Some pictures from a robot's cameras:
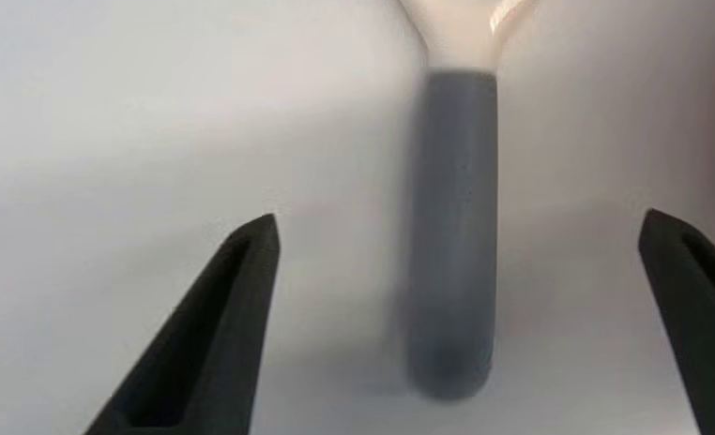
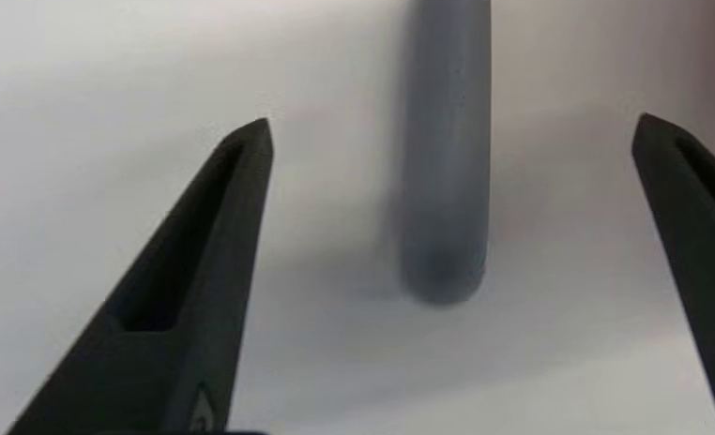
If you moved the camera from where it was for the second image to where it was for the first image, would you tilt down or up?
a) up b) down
a) up
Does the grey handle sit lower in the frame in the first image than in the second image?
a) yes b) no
a) yes
